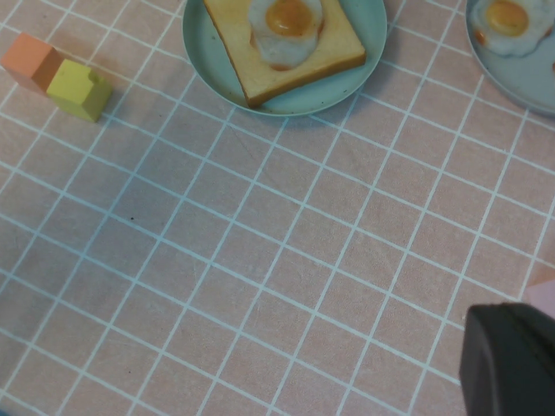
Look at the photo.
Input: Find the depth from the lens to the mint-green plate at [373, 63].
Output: Maybe 483 mm.
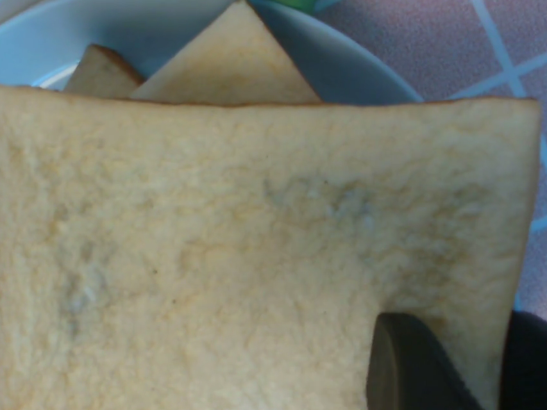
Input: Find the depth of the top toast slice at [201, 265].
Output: Maybe 112 mm.
